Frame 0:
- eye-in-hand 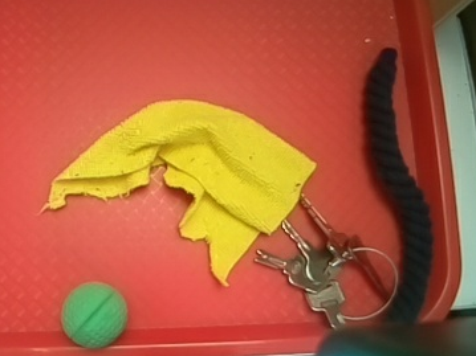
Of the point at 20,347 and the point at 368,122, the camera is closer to the point at 20,347.
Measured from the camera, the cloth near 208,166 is 305 mm away.
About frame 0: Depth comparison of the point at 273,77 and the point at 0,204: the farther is the point at 273,77.
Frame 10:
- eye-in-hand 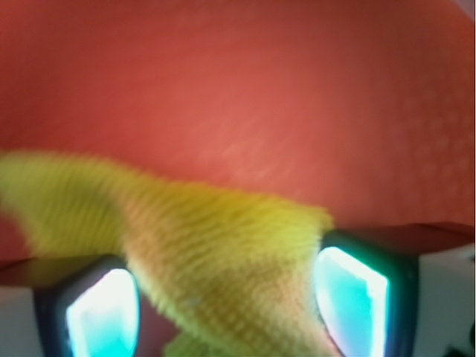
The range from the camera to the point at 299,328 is 77 mm.
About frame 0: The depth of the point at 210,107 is 313 mm.
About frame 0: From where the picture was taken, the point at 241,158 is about 306 mm away.
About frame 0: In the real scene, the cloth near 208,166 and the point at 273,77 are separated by 84 mm, point to point.
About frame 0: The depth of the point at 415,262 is 315 mm.
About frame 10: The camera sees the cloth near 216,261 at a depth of 80 mm.
